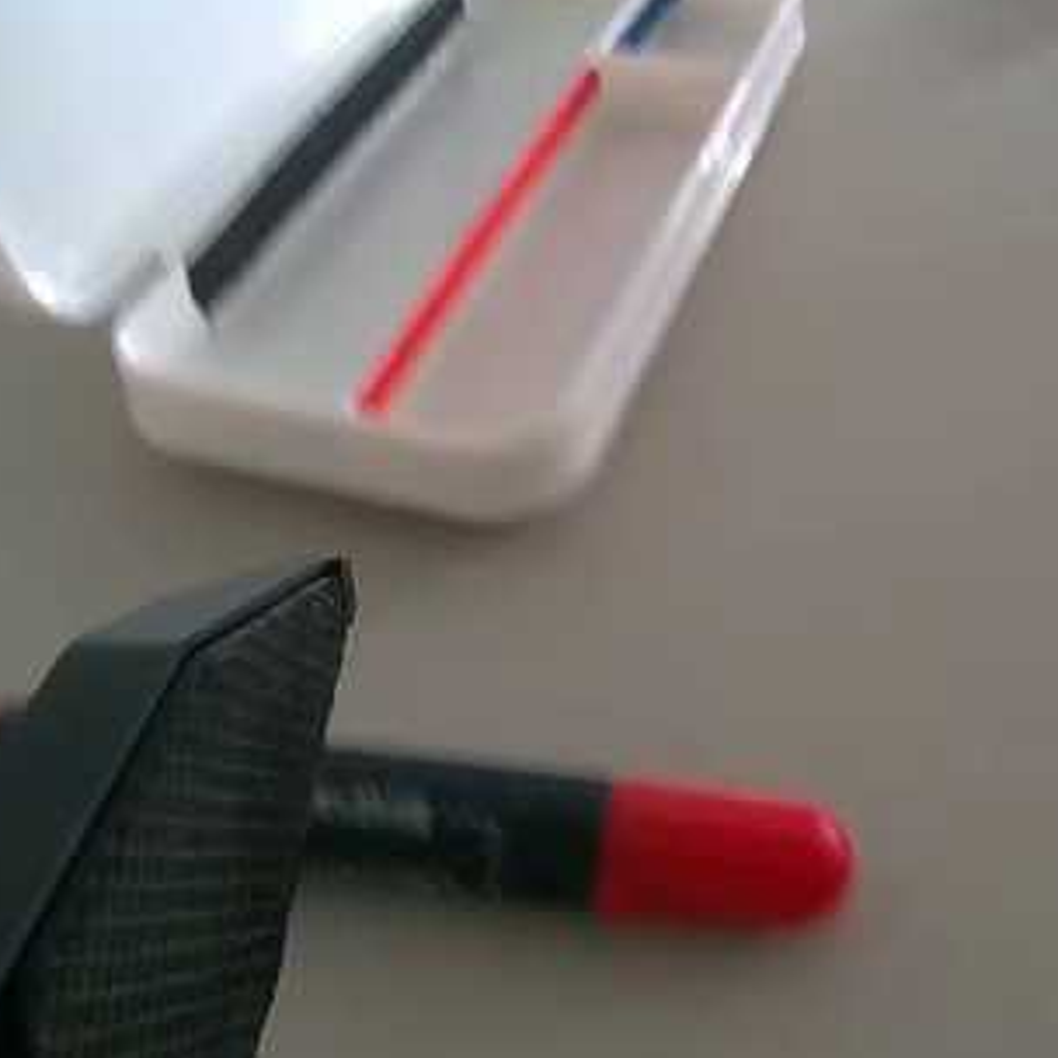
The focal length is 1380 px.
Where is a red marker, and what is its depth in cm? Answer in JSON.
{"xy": [628, 850], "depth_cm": 17.1}
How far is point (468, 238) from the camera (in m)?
0.26
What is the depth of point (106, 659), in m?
0.08
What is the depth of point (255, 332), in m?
0.25
